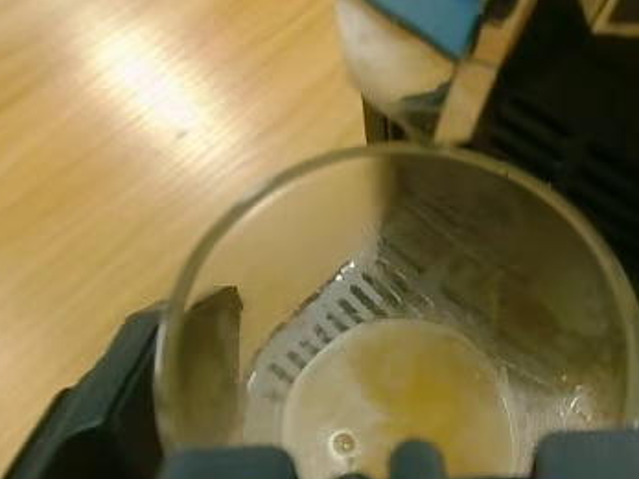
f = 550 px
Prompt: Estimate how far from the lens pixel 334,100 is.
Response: The depth is 25.7 cm.

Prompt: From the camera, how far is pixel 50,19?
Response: 30.0 cm or so.

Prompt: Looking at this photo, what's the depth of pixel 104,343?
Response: Looks like 20.5 cm.

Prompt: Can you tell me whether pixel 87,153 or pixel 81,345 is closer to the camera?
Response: The closer one is pixel 81,345.

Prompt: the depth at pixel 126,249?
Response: It's 22.6 cm away.

